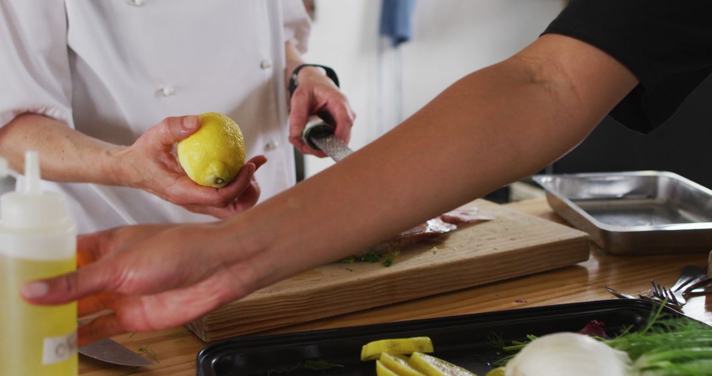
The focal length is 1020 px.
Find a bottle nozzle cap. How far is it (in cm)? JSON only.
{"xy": [32, 172], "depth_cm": 76.5}
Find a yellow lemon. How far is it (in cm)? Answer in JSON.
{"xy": [213, 151], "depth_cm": 109.0}
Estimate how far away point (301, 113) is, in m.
1.351
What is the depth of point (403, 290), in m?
1.141
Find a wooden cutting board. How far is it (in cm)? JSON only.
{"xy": [407, 274], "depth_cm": 113.7}
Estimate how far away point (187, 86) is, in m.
1.337
